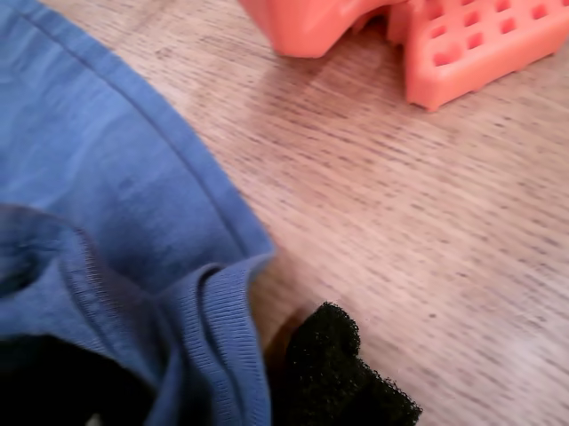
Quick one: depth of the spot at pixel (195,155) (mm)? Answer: 102
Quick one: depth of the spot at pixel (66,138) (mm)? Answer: 115
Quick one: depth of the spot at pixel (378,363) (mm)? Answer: 73
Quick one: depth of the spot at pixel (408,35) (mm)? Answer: 86
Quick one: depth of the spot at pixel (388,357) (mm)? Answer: 73
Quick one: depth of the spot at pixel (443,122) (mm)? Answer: 88
